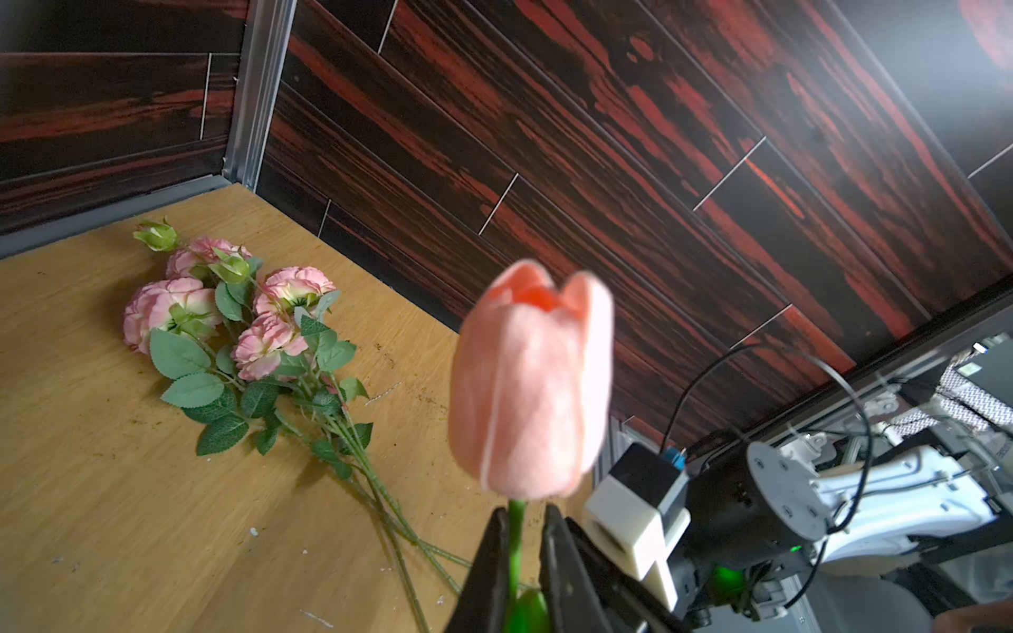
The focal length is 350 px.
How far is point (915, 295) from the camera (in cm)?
52.2
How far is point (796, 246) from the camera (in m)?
0.509
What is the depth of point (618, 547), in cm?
17.8
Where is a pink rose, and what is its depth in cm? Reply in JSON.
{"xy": [269, 337], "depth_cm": 34.2}
